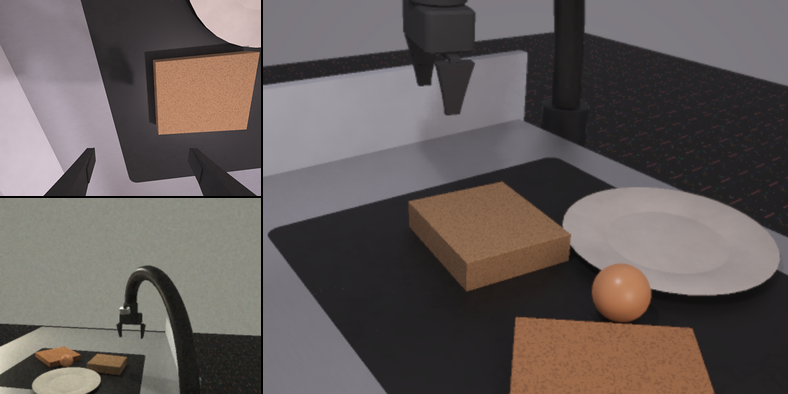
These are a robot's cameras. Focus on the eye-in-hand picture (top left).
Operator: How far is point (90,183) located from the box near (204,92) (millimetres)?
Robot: about 332 millimetres
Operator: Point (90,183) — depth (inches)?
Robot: about 15 inches
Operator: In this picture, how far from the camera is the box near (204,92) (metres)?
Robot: about 0.24 metres
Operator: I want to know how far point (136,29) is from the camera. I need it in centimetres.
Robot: about 25 centimetres
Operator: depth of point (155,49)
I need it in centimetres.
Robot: about 26 centimetres
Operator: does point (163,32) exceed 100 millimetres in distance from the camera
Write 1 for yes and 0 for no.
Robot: 1
